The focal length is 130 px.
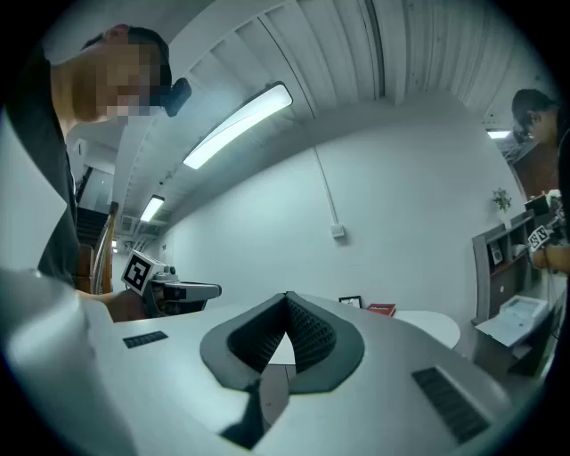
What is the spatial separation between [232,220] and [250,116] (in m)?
1.116

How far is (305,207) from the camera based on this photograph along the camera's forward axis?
1137 millimetres

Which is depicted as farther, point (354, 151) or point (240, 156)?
point (240, 156)

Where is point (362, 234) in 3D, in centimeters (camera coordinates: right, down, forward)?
(55.4, 5.2, 88.7)

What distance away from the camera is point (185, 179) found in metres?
1.899

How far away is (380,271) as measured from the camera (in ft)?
2.559

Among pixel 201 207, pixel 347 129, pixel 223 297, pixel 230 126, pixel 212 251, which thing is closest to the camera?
pixel 230 126

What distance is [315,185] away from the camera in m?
1.129

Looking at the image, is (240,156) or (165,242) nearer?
(240,156)

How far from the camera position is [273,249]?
3.959ft

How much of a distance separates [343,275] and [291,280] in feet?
1.359

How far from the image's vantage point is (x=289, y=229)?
3.854 feet

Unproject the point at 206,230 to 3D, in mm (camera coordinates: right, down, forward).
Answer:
(-1146, 40, 1810)

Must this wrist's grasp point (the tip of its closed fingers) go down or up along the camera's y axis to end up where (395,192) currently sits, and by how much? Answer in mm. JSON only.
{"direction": "up", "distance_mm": 308}

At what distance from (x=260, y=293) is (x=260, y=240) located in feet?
1.679

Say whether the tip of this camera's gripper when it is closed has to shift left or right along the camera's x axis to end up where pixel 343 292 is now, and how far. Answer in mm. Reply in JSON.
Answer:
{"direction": "right", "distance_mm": 428}

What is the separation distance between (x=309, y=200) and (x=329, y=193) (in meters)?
0.182

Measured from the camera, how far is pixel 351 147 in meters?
1.031

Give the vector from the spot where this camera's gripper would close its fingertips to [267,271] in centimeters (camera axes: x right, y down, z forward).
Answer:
(-14.9, 34.8, 109.0)

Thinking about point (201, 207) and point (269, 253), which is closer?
point (269, 253)

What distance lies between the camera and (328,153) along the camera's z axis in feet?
3.693

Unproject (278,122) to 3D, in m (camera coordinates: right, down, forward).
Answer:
(-0.071, -1.186, 1.296)

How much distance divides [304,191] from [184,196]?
253.5cm

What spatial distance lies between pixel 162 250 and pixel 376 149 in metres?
4.527

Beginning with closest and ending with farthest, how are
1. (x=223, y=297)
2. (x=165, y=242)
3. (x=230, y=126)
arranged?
(x=230, y=126), (x=223, y=297), (x=165, y=242)

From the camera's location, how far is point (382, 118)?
917mm

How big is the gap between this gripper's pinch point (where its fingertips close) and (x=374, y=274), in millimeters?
966
